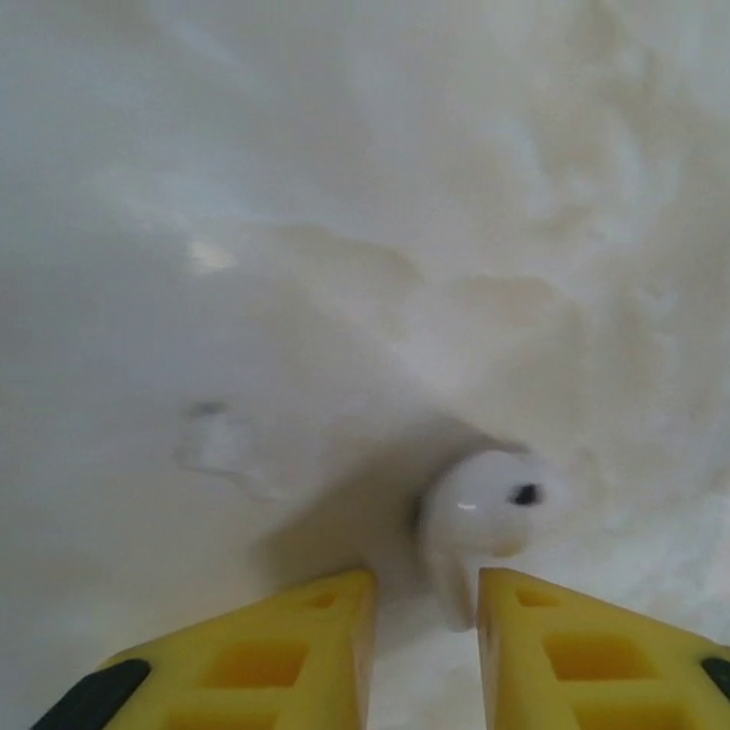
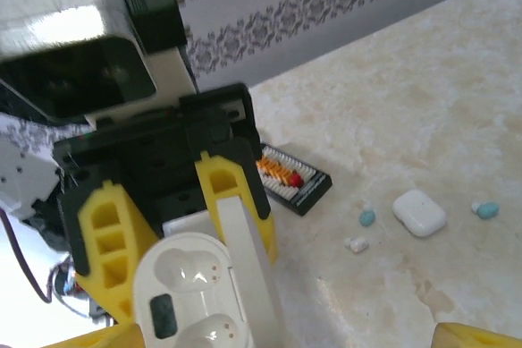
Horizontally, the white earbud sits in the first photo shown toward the right.
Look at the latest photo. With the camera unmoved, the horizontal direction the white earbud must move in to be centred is left.
